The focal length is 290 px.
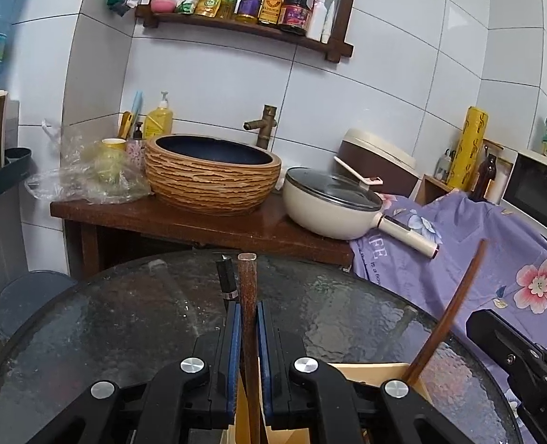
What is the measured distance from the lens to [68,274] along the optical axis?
0.730 m

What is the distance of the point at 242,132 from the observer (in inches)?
40.65

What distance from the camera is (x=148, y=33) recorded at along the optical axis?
0.827 meters

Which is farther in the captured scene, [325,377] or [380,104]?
[380,104]

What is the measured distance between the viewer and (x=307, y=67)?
0.961 meters

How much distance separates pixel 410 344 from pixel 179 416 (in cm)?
51.0

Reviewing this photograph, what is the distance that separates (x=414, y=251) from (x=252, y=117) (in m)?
0.707

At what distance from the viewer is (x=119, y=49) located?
29.63 inches

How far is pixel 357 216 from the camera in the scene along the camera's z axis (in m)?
0.712

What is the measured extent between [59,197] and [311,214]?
2.107 feet

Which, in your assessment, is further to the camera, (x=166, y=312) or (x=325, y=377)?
(x=166, y=312)

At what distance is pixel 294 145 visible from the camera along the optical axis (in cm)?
107.8

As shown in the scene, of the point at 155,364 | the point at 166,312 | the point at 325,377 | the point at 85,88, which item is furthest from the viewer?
the point at 85,88

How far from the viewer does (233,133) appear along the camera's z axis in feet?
3.378

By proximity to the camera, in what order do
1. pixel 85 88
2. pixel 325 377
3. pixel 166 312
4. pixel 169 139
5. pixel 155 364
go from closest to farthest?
pixel 325 377 → pixel 155 364 → pixel 166 312 → pixel 85 88 → pixel 169 139

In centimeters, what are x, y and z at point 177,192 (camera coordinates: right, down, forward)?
(-22.9, -7.3, 67.4)

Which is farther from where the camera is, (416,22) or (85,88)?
(416,22)

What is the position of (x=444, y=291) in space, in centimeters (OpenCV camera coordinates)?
(45.1, 17.6, 65.7)

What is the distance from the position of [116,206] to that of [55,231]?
0.243m

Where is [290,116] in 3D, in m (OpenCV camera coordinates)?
(0.066, -0.390, 1.030)

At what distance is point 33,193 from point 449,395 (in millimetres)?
966

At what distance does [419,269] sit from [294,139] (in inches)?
25.40

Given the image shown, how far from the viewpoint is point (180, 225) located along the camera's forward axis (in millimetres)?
645
